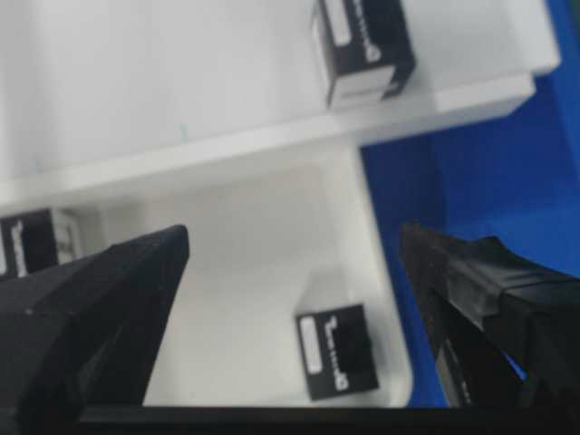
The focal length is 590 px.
[request] Work out whether the spot at [351, 150] or the spot at [353, 98] is the more distant one.
[reply] The spot at [351, 150] sits farther back.
[request] Work out whether the spot at [130, 62] or the spot at [333, 176] is the more distant one.
[reply] The spot at [333, 176] sits farther back.
[request] Estimate the true distance between the spot at [28, 260] and the spot at [351, 150].
[reply] They're about 23.4 cm apart.
[request] What's the distance to the spot at [159, 31] from the camera position?
[reply] Its depth is about 38.5 cm.
[request] How much distance separates the camera from the spot at [28, 260]?
[reply] Approximately 39.4 cm.
[request] Range to the spot at [24, 152]?
[reply] It's roughly 37.5 cm from the lens.
[request] I need the actual distance from the spot at [159, 31] to the spot at [353, 98], not the on-screen one.
[reply] Somewhere around 13.5 cm.
